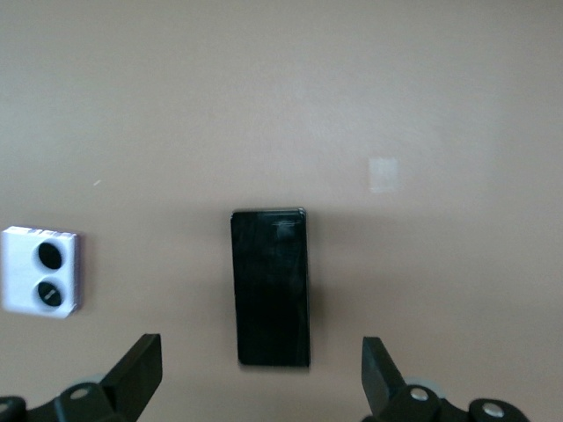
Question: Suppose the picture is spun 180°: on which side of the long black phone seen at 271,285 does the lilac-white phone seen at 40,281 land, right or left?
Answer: right

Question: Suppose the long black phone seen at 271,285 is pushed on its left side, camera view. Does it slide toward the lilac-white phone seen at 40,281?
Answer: no

